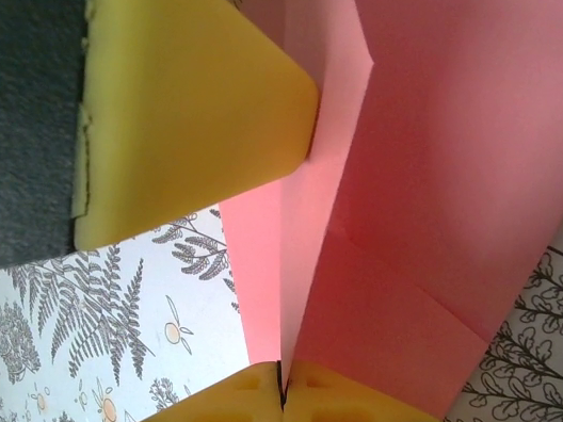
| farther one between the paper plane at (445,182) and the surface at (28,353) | the surface at (28,353) |
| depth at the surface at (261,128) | 61 mm |
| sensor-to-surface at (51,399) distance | 223 mm |
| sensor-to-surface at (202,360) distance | 140 mm |
